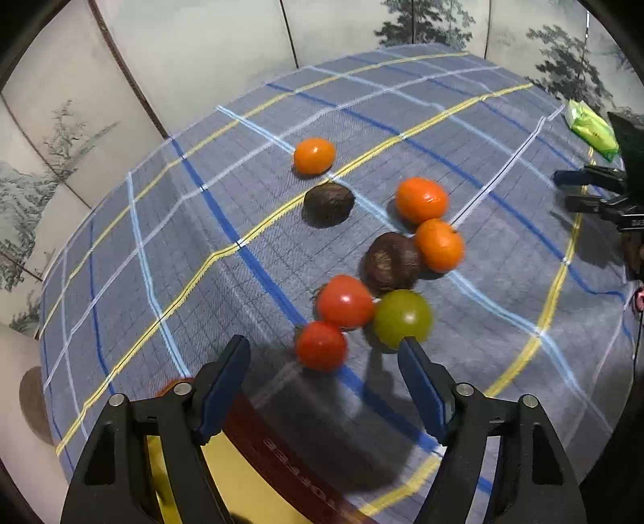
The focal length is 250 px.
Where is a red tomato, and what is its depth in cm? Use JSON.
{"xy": [345, 302], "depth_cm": 14.0}
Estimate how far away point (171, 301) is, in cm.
18.7
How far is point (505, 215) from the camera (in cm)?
17.6
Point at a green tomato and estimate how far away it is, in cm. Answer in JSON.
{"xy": [403, 313], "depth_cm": 12.6}
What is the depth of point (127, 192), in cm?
28.9
